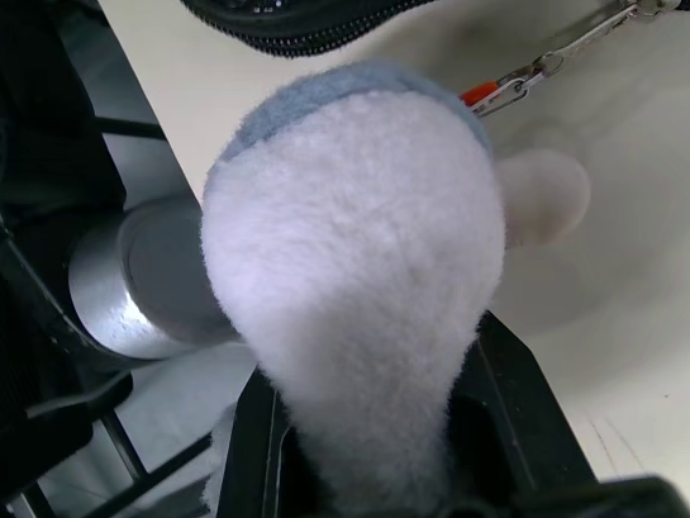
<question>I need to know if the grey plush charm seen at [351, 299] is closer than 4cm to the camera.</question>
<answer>no</answer>
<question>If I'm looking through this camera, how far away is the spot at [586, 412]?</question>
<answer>~13.9cm</answer>
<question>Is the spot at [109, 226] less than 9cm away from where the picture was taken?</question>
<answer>no</answer>
